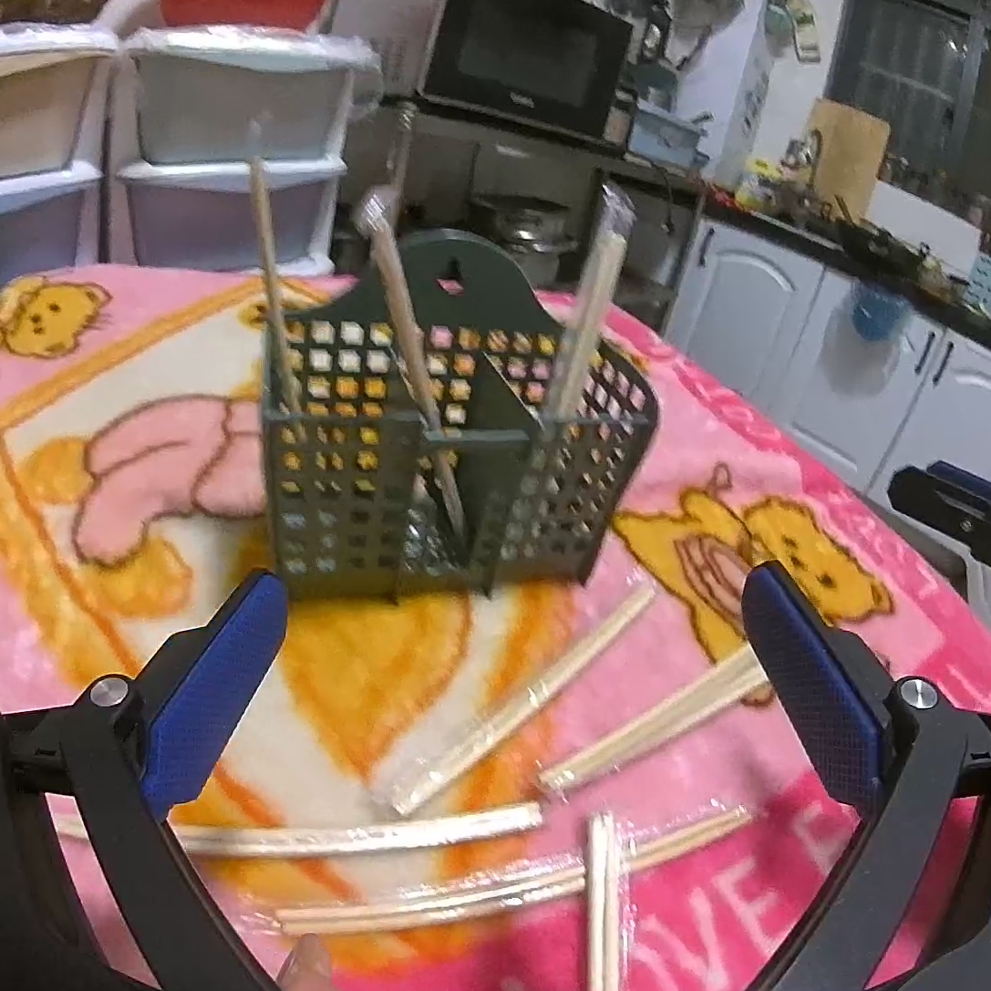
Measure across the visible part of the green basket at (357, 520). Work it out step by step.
Actual span ≈ 17.7 cm
Opposite edges: (446, 232), (470, 588)
Span in pixels = √((470 - 446)² + (588 - 232)²) = 357 px
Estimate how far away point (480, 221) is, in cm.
112.8
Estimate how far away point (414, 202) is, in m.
1.239
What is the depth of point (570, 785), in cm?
19.2
